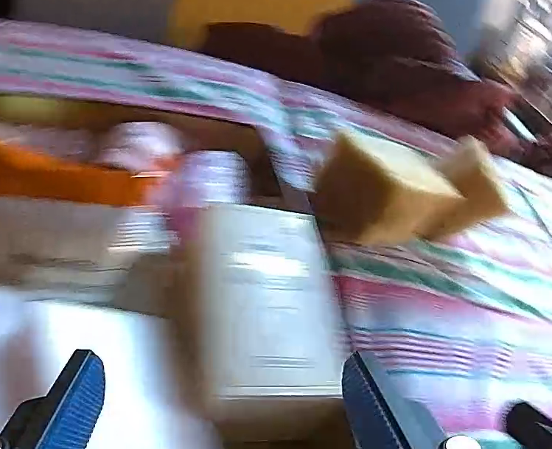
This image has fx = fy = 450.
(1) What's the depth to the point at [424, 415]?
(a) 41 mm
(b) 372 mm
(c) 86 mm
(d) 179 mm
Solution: c
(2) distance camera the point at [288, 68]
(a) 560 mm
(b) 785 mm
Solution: a
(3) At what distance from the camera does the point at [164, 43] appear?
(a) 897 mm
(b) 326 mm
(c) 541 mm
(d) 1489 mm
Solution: a
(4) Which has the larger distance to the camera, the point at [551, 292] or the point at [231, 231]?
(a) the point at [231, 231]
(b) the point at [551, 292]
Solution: b
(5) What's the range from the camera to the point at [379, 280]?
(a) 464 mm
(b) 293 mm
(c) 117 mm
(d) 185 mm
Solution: b
